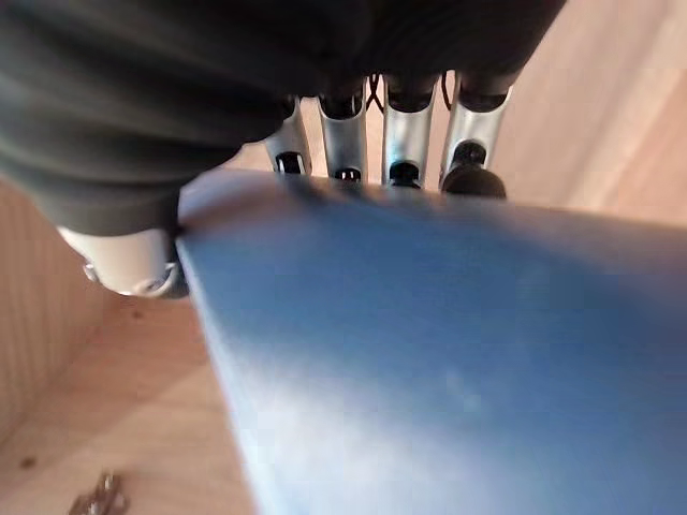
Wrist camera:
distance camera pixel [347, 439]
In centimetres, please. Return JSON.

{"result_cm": 5.1}

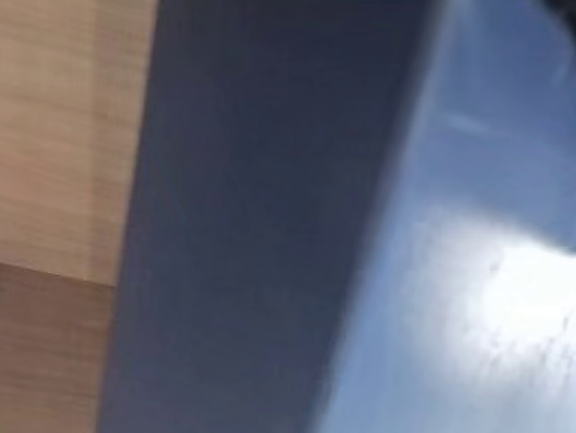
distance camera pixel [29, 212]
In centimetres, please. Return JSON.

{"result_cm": 54.8}

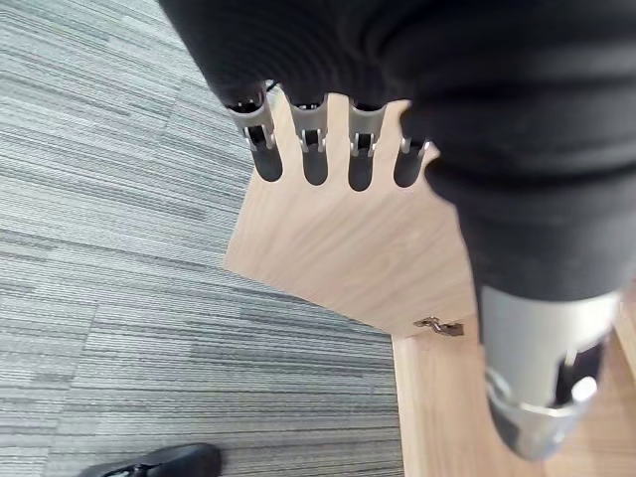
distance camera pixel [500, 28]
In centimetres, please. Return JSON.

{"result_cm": 4.1}

